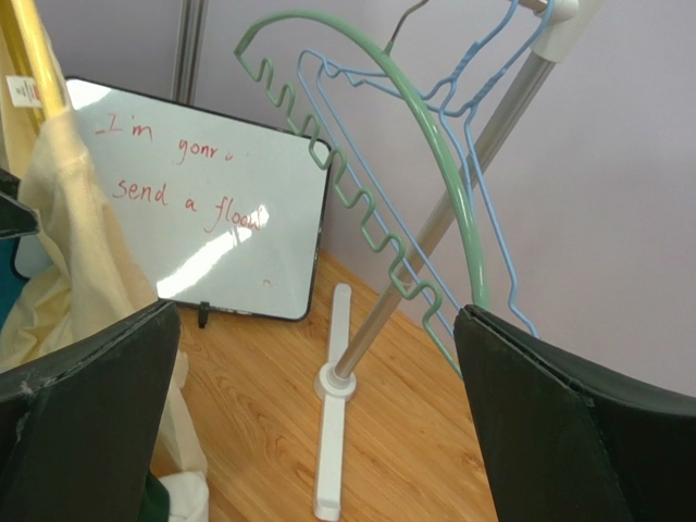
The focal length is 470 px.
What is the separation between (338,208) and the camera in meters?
0.82

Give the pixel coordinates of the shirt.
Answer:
(79, 246)

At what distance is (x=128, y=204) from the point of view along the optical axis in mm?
651

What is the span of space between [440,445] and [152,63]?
81.5 centimetres

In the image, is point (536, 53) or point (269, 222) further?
point (269, 222)

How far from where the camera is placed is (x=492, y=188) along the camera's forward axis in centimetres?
66.6

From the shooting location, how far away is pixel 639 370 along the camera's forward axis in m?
0.66

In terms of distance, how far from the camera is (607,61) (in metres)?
0.53

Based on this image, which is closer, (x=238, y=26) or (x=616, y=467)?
(x=616, y=467)

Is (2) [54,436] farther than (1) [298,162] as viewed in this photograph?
No

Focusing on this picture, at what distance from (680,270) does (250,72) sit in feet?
2.21

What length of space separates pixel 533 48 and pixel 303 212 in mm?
459

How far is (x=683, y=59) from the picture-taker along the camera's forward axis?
498 mm

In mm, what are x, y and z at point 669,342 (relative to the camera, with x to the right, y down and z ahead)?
(412, 104, 624)

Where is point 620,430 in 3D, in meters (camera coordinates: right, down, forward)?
(0.039, 0.024, 0.069)

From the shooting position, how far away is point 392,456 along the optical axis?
65.2 centimetres

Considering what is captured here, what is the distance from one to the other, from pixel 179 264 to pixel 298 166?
0.789 feet

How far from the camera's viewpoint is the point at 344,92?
72.8 cm
